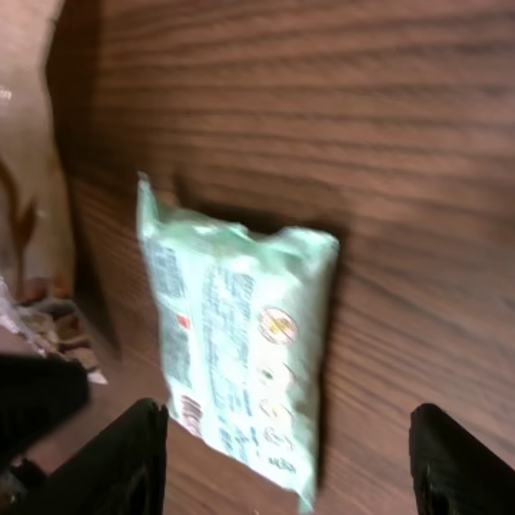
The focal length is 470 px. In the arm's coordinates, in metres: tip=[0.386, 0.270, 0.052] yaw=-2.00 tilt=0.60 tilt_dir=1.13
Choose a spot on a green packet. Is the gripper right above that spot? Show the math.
Green packet: pixel (239, 279)
Where the gripper would land: (412, 306)
Offset right in the image ≈ -0.049 m
Offset up in the image ≈ 0.004 m
Image right, in the arm's axes = (cos(yaw), sin(yaw)) = (cos(-2.00), sin(-2.00)) = (-0.416, -0.909)
Image up, in the arm's axes = (-sin(yaw), cos(yaw)) = (0.909, -0.416)
Move = offset right * image right + offset up * image up = -0.049 * (-0.416, -0.909) + 0.004 * (0.909, -0.416) = (0.024, 0.043) m
Target = tip + move = (0.386, 0.270) + (0.024, 0.043) = (0.410, 0.313) m
Length of the move = sqrt(0.024^2 + 0.043^2) = 0.049 m
Lined up (within 0.02 m)? 0.049 >= 0.02, so no
